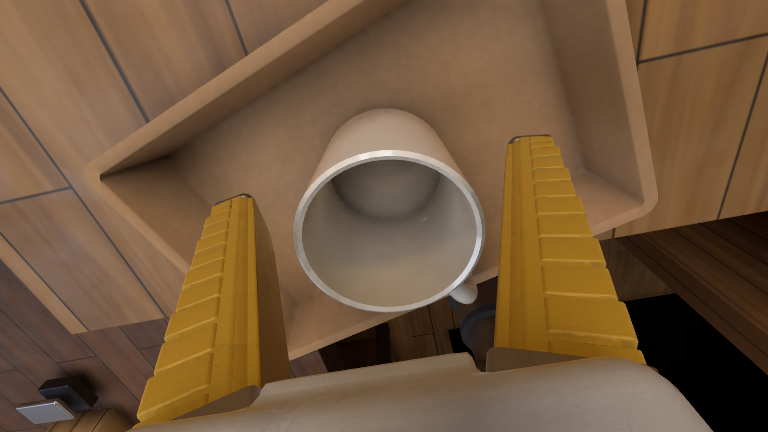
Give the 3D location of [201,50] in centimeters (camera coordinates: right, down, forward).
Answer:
(-11.2, -10.1, 20.8)

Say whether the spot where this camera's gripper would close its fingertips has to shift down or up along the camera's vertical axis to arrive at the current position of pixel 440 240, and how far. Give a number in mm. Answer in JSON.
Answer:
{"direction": "down", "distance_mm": 27}

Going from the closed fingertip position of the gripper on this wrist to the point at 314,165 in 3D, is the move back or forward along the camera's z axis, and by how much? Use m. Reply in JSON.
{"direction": "forward", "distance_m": 0.074}

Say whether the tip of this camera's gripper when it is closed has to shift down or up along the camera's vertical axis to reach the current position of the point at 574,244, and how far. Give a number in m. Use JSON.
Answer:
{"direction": "down", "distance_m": 0.019}

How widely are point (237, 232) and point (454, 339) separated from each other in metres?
1.717

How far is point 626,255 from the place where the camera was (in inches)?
60.27

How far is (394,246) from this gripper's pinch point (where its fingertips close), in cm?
6.8

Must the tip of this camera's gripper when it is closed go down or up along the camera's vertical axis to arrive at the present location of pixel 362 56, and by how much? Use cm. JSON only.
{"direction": "up", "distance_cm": 8.6}

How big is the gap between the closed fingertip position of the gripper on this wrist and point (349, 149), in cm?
2.8

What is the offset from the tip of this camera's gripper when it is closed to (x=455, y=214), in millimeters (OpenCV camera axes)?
(43, 11, 29)

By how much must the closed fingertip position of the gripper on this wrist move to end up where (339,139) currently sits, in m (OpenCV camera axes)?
(-0.023, -0.029, 0.016)

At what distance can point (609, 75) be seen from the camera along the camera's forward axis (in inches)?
7.02

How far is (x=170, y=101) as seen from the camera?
0.222 m

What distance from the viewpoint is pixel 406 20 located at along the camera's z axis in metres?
0.199

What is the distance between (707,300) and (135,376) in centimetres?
107.7

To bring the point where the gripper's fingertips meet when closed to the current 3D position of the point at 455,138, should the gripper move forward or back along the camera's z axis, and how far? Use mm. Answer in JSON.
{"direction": "forward", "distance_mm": 66}

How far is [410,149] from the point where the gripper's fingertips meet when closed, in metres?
0.033

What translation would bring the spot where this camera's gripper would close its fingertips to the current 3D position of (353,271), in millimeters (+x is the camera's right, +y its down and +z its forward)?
(-16, 44, 29)

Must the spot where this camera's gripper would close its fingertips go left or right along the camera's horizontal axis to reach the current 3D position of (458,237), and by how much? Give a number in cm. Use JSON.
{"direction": "right", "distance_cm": 4.2}

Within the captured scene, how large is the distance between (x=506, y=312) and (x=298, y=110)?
195 millimetres
